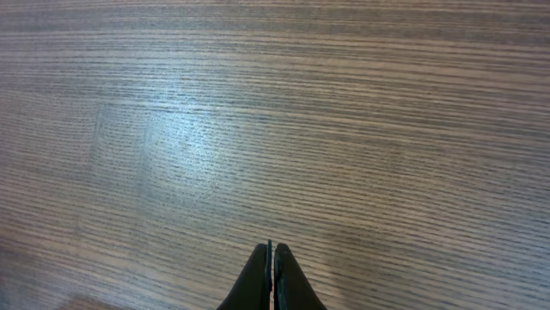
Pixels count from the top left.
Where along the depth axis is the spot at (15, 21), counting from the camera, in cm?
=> approx. 19.7cm
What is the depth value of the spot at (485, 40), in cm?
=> approx. 12.9cm
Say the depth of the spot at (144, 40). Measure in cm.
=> approx. 17.1cm
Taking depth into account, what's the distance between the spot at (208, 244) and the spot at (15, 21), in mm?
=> approx. 212mm
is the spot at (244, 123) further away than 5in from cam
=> yes
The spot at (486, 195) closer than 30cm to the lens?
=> yes
